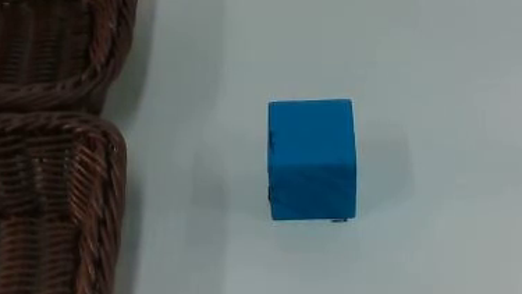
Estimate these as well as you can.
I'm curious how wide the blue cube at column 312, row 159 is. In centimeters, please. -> 4.8 centimeters, roughly.
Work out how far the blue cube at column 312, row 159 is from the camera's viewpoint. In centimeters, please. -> That's 45.2 centimeters.
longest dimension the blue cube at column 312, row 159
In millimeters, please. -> I'd put the blue cube at column 312, row 159 at 67 millimeters.
